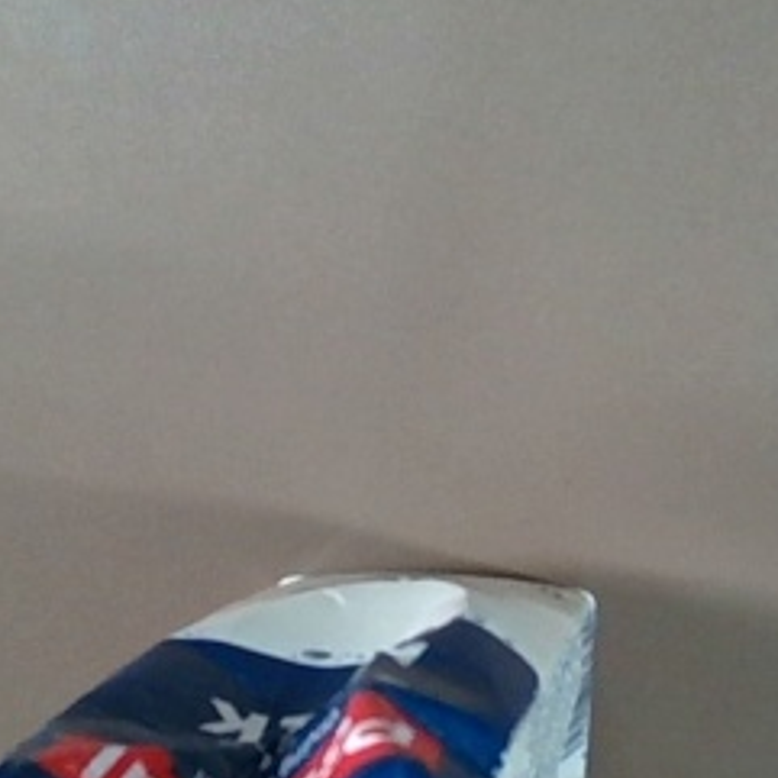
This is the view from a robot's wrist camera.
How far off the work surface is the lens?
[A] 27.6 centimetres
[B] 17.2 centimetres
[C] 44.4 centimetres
A
